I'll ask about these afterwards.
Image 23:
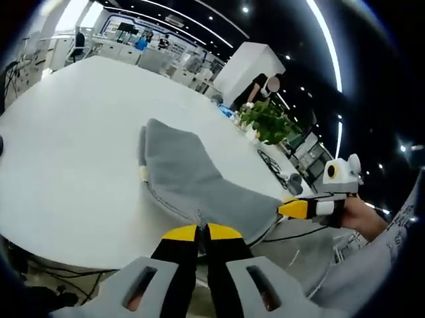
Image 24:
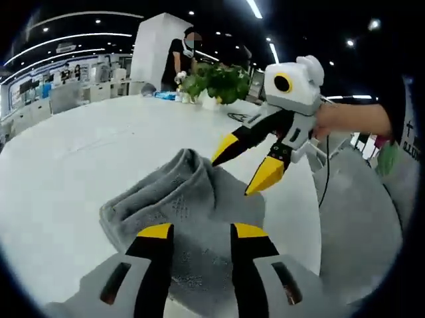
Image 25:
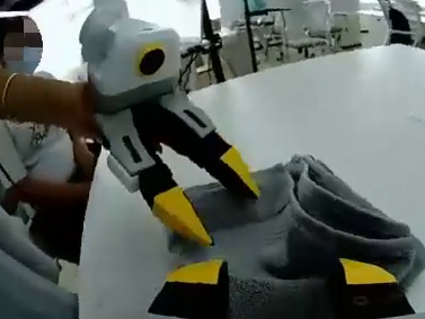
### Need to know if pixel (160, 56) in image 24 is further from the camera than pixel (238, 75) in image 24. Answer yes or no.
Yes.

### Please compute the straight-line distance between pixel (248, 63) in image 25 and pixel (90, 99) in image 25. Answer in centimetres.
Close to 213.8 centimetres.

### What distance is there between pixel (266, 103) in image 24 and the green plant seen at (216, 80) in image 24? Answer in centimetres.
Around 55.1 centimetres.

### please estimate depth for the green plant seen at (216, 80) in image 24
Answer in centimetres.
The green plant seen at (216, 80) in image 24 sits about 64.4 centimetres away.

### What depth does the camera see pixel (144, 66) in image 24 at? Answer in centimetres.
Somewhere near 254.9 centimetres.

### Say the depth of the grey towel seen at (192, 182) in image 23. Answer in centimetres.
28.1 centimetres.

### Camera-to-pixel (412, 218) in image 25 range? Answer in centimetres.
Looks like 17.1 centimetres.

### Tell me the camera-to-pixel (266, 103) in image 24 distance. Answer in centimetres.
It's roughly 20.4 centimetres from the lens.

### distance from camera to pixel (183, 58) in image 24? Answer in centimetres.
128.8 centimetres from the camera.

